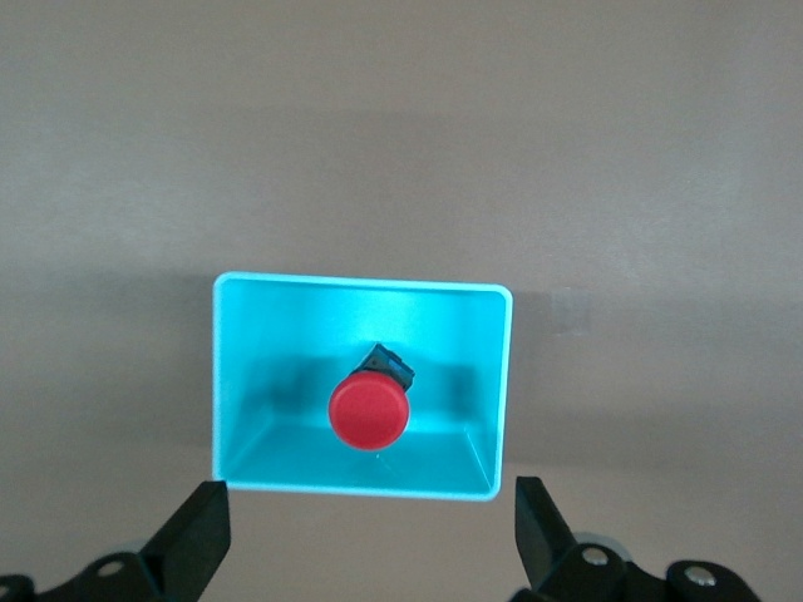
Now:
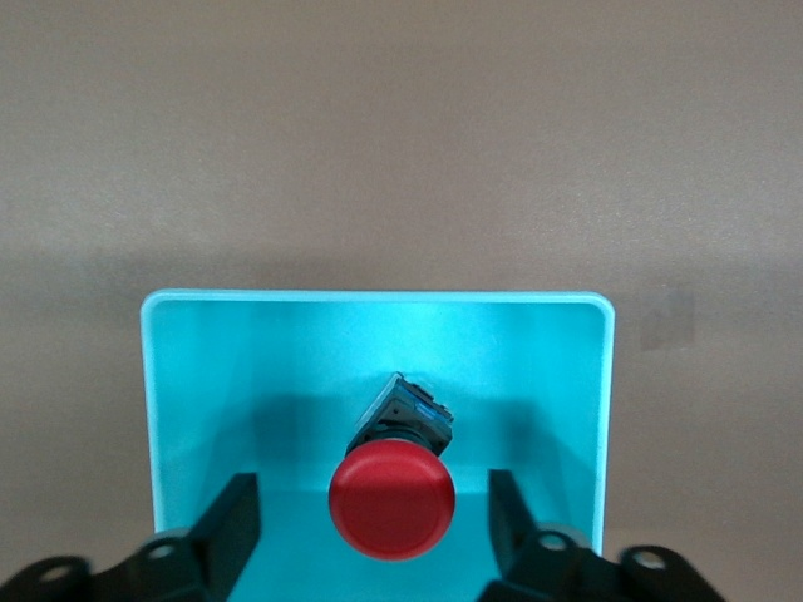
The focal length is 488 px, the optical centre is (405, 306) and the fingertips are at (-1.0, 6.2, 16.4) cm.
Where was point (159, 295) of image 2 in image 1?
[227, 274]
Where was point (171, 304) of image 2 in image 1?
[232, 281]
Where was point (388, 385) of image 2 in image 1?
[370, 349]
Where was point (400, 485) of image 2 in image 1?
[375, 399]
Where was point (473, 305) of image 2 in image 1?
[430, 294]
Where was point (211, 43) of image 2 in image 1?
[254, 103]
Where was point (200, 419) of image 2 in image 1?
[241, 366]
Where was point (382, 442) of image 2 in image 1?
[363, 374]
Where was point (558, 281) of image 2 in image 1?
[492, 279]
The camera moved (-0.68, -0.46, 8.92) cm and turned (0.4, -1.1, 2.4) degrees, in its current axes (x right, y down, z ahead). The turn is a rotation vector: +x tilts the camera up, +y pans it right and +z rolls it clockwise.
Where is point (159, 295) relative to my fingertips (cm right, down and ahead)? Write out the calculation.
Same point in image 1: (227, 274)
Lens distortion: small
Without the rotation = (227, 274) rotated by (-0.4, 1.1, -2.4) degrees = (237, 285)
Shift in x = 237 - 159 = 78 px
Pixels from centre = 237 - 405 = -168 px
Depth = (focal length * move right - pixels from centre * move ahead) / shift = (488 * (-0.68) - (-168) * 8.92) / 78 = (-331.84 - (-1498.56)) / 78 = 1166.72 / 78 = 15.0 cm
Right of the camera = (x - centre x) * depth / focal length = (159 - 405) * 15.0 / 488 = -7.6 cm
Down from the camera = (y - centre y) * depth / focal length = (295 - 306) * 15.0 / 488 = -0.3 cm
Offset = (right, down, depth) - fingertips = (-7.6, -0.3, 15.0) - (-1.0, 6.2, 16.4) = (-6.6, -6.5, -1.4) cm
Would the fingertips close on that exact spot? no
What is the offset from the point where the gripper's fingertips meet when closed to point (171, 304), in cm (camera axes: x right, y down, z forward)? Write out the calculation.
Same point in image 1: (232, 281)
Lens distortion: small
Without the rotation = (232, 281) rotated by (-0.4, 1.1, -2.4) degrees = (242, 292)
Shift in x = 242 - 171 = 71 px
Pixels from centre = 242 - 405 = -163 px
Depth = (focal length * move right - pixels from centre * move ahead) / shift = (488 * (-0.68) - (-163) * 8.92) / 71 = (-331.84 - (-1453.96)) / 71 = 1122.12 / 71 = 15.8 cm
Right of the camera = (x - centre x) * depth / focal length = (171 - 405) * 15.8 / 488 = -7.6 cm
Down from the camera = (y - centre y) * depth / focal length = (304 - 306) * 15.8 / 488 = -0.1 cm
Offset = (right, down, depth) - fingertips = (-7.6, -0.1, 15.8) - (-1.0, 6.2, 16.4) = (-6.6, -6.3, -0.6) cm
Would the fingertips close on that exact spot? no
